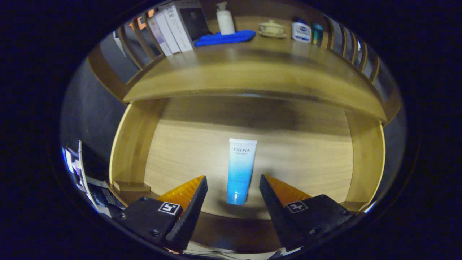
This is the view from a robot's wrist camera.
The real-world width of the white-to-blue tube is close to 0.039 metres.
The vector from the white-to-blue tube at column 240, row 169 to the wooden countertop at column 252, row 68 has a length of 0.170 metres.
